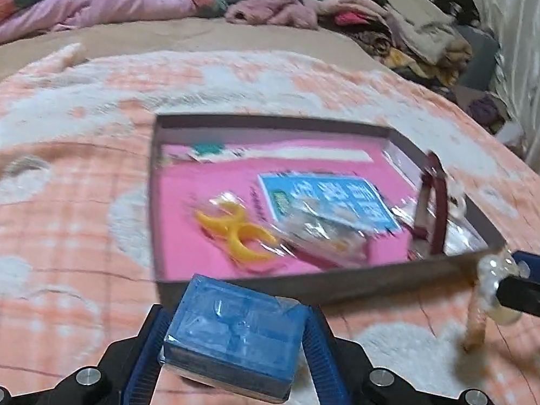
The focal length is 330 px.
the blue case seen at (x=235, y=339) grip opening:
4.0 cm
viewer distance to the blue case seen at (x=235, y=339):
9.7 cm
